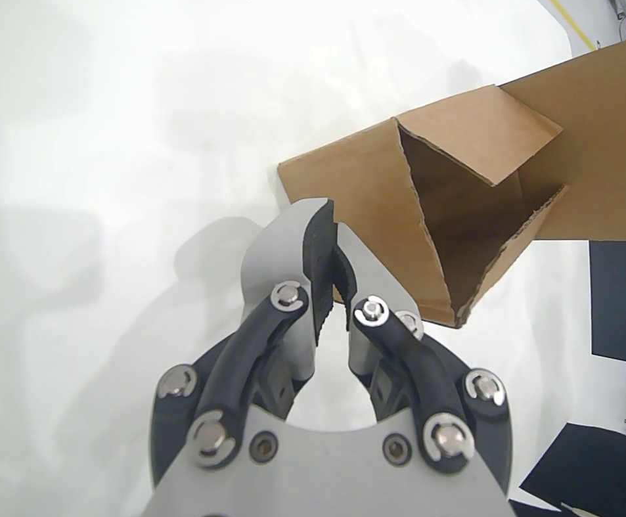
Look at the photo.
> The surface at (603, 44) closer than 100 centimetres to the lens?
Nope.
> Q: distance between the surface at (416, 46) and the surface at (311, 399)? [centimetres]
Somewhere around 25.9 centimetres.
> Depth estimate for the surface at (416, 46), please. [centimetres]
Approximately 22.3 centimetres.
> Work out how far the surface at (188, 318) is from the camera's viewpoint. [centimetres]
14.1 centimetres or so.
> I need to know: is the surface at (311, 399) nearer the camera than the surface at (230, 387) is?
Nope.
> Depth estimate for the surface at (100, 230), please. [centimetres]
That's 12.1 centimetres.
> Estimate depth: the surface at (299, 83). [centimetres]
Maybe 16.8 centimetres.
